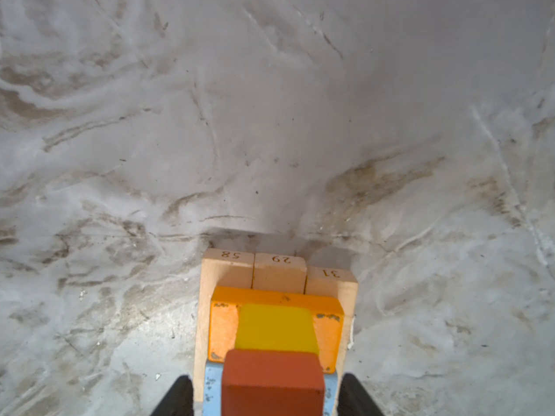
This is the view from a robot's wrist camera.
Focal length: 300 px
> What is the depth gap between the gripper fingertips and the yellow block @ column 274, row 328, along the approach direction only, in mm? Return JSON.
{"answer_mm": 20}
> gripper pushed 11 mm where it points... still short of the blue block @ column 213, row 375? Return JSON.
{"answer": true}
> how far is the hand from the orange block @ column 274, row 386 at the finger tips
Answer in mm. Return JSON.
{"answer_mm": 15}
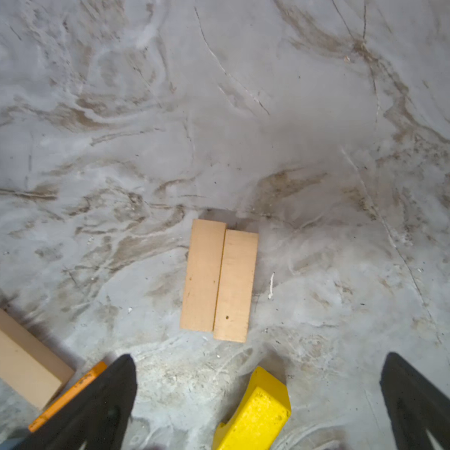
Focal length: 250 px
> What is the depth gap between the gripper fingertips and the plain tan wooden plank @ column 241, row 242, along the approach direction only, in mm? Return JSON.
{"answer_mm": 99}
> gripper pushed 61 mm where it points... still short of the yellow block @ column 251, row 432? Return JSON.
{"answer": false}
